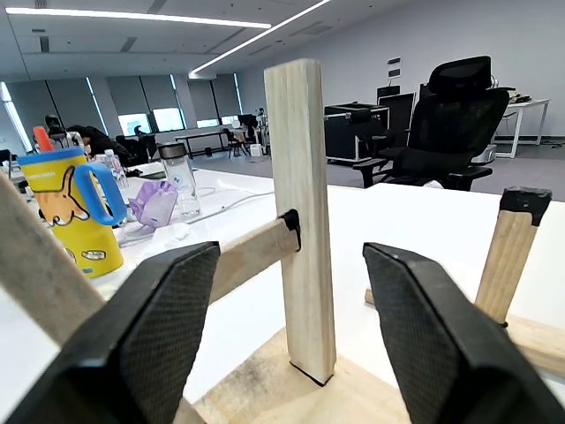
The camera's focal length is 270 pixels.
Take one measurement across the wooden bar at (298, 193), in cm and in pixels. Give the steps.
Real size ≈ 21.5 cm
Opposite edges: (292, 61), (308, 375)
Size in pixels = √((308 - 292)² + (375 - 61)²) = 314 px
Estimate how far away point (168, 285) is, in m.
0.07
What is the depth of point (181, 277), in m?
0.07
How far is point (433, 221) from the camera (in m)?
0.48
